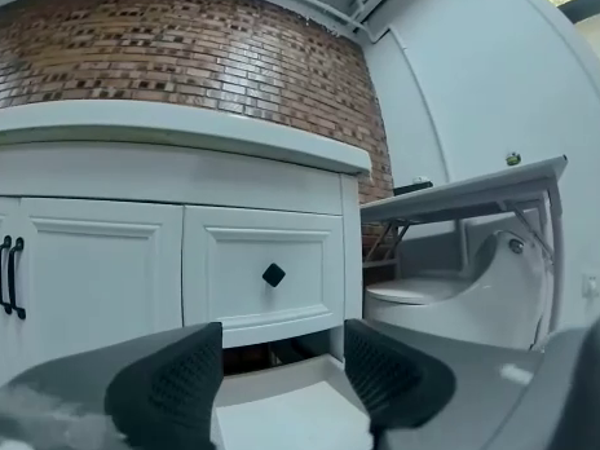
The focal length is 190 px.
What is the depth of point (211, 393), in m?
0.071
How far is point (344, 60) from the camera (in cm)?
118.8
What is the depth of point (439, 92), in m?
0.835
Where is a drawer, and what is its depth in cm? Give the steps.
Pixel: (230, 247)
Edges: (263, 211), (263, 342)
Size in pixels = 342 - 211 = 131 px
Physical size ≈ 21.3 cm
Distance from the camera = focal length * physical size / size in pixels = 190 * 21.3 / 131 = 30.9 cm
